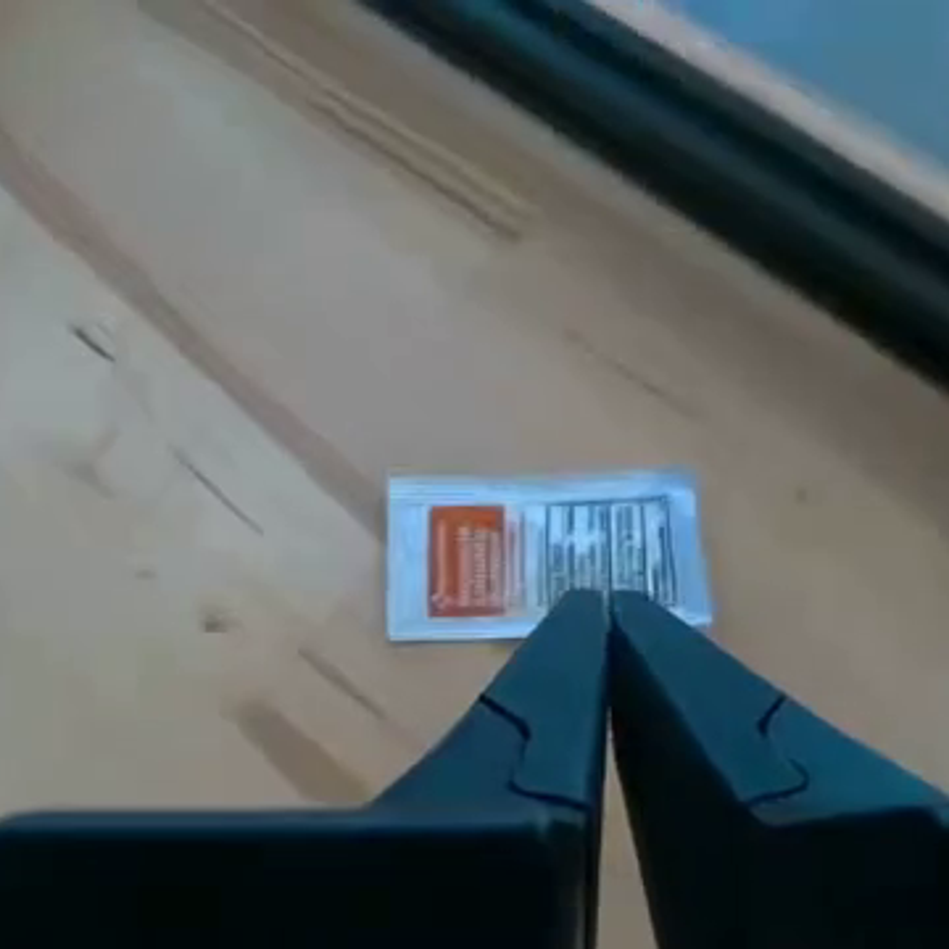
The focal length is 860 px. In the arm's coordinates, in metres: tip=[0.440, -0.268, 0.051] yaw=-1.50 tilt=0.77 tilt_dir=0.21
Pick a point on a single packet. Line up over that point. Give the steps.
Single packet: pixel (544, 557)
Where the gripper would land: (628, 689)
Offset right in the image ≈ -0.014 m
Offset up in the image ≈ 0.025 m
Image right, in the arm's axes = (cos(yaw), sin(yaw)) = (cos(-1.50), sin(-1.50)) = (0.071, -0.997)
Image up, in the arm's axes = (-sin(yaw), cos(yaw)) = (0.997, 0.071)
Move = offset right * image right + offset up * image up = -0.014 * (0.071, -0.997) + 0.025 * (0.997, 0.071) = (0.024, 0.016) m
Target = tip + move = (0.440, -0.268) + (0.024, 0.016) = (0.464, -0.252) m
Distance to move = sqrt(0.024^2 + 0.016^2) = 0.029 m
Lined up already (within 0.02 m)? 0.029 >= 0.02, so no
